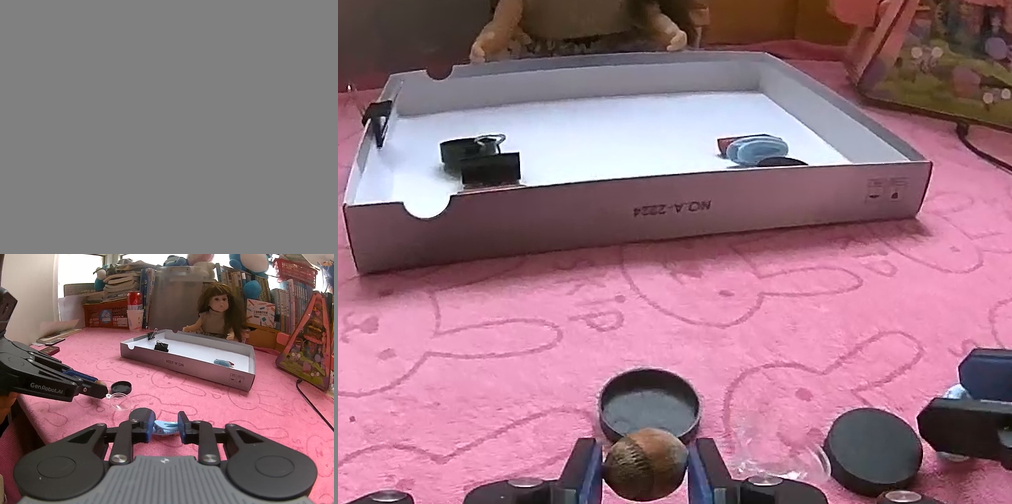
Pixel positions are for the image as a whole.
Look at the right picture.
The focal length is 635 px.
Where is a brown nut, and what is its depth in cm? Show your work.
Location: (644, 464)
Opposite edges: (644, 428), (644, 502)
Size in the image = 502 - 428 = 74 px
True size: about 1.9 cm
Distance = focal length * true size / size in the image = 635 * 1.9 / 74 = 16.3 cm
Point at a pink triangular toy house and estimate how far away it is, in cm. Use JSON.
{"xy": [962, 15], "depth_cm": 45.7}
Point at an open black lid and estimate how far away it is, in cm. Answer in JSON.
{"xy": [648, 405], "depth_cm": 21.0}
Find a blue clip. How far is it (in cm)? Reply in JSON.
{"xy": [755, 148], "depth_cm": 37.2}
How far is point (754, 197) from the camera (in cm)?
30.0
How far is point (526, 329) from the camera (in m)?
0.244
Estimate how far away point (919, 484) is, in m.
0.190
